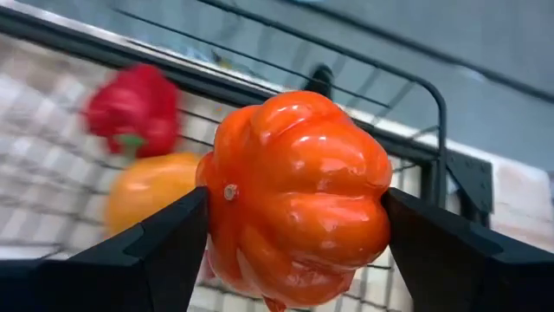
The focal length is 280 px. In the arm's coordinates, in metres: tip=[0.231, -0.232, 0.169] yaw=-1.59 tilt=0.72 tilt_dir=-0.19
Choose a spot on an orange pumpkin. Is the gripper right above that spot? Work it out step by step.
Orange pumpkin: at (293, 195)
Spot straight below the gripper: (303, 202)
Error right in the picture ≈ -0.010 m
Error up in the picture ≈ -0.003 m
Picture right, in the arm's axes = (cos(yaw), sin(yaw)) = (cos(-1.59), sin(-1.59)) = (-0.019, -1.000)
Picture up, in the arm's axes = (-sin(yaw), cos(yaw)) = (1.000, -0.019)
Move = error right * picture right + error up * picture up = -0.010 * (-0.019, -1.000) + (-0.003) * (1.000, -0.019) = (-0.003, 0.010) m
New position = tip + move = (0.231, -0.232) + (-0.003, 0.010) = (0.228, -0.222) m
Length of the move = sqrt((-0.003)^2 + 0.010^2) = 0.010 m
Lined up (within 0.02 m)? 0.010 < 0.02, so yes
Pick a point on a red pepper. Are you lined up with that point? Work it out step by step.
Red pepper: at (131, 108)
Spot straight below the gripper: (303, 202)
Error right in the picture ≈ -0.106 m
Error up in the picture ≈ 0.082 m
Picture right, in the arm's axes = (cos(yaw), sin(yaw)) = (cos(-1.59), sin(-1.59)) = (-0.019, -1.000)
Picture up, in the arm's axes = (-sin(yaw), cos(yaw)) = (1.000, -0.019)
Move = error right * picture right + error up * picture up = -0.106 * (-0.019, -1.000) + 0.082 * (1.000, -0.019) = (0.084, 0.104) m
New position = tip + move = (0.231, -0.232) + (0.084, 0.104) = (0.315, -0.128) m
Length of the move = sqrt(0.084^2 + 0.104^2) = 0.134 m
Lined up (within 0.02 m)? 0.134 >= 0.02, so no
